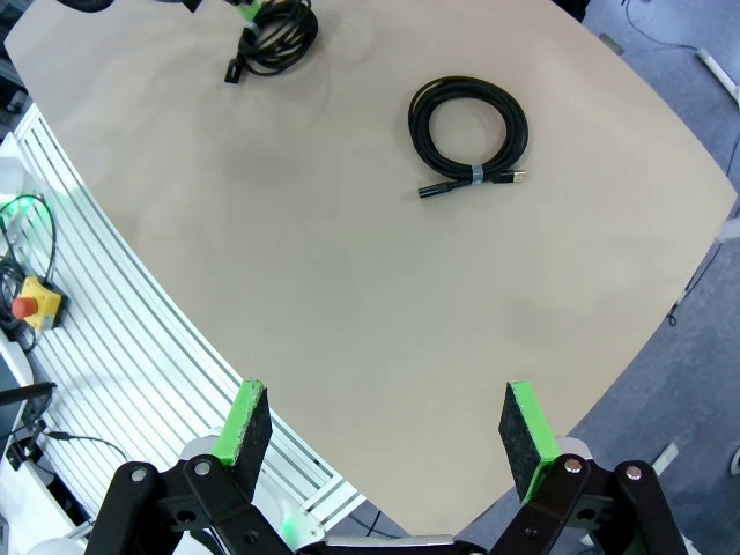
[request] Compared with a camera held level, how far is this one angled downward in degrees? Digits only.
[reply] 84
